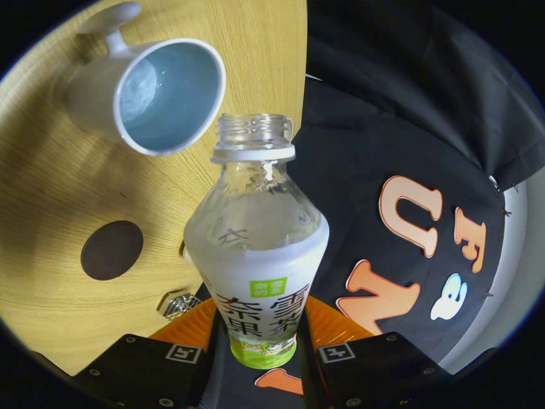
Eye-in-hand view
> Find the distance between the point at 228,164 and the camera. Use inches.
2.9 inches
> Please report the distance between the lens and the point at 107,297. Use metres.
0.207 metres
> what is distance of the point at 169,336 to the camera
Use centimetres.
7.6 centimetres
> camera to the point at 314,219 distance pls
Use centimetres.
7.9 centimetres
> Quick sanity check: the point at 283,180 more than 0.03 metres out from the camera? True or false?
true
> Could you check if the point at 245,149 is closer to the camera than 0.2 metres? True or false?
true
